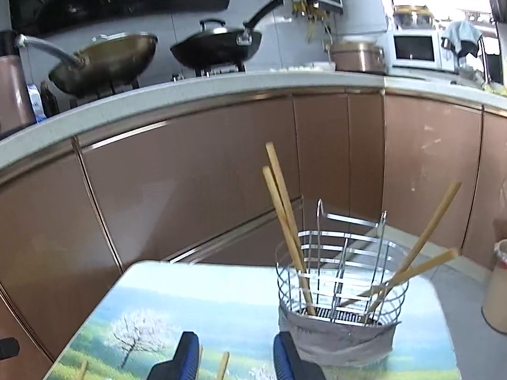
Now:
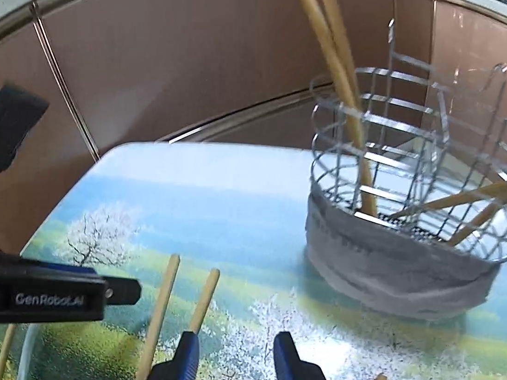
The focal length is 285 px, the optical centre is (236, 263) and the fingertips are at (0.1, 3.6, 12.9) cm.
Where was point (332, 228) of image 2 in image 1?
[291, 323]
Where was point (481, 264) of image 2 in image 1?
[375, 328]
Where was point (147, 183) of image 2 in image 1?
[168, 295]
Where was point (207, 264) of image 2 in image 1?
[221, 350]
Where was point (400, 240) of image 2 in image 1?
[325, 325]
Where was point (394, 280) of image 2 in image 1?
[327, 345]
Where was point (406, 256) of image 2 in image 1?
[331, 332]
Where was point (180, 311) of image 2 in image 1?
[206, 377]
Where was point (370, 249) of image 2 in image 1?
[311, 331]
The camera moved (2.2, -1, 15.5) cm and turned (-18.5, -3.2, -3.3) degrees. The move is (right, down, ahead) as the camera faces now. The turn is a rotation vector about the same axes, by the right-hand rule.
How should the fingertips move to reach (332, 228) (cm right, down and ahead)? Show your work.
Same point in image 1: (291, 323)
Lens distortion: too large to triangulate
Estimated depth ≈ 16.9 cm
Right of the camera ≈ 6.0 cm
Down from the camera ≈ -2.2 cm
From the fingertips = (right, down, depth) - fingertips = (6.0, -2.2, 16.9) - (0.1, 3.6, 12.9) = (5.9, -5.8, 4.0) cm
Would closing now pinch that exact spot? no
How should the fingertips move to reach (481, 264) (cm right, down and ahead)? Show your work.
Same point in image 1: (375, 328)
Lens distortion: too large to triangulate
Estimated depth ≈ 11.4 cm
Right of the camera ≈ 13.5 cm
Down from the camera ≈ 0.0 cm
From the fingertips = (right, down, depth) - fingertips = (13.5, 0.0, 11.4) - (0.1, 3.6, 12.9) = (13.4, -3.6, -1.5) cm
Would closing now pinch that exact spot? no
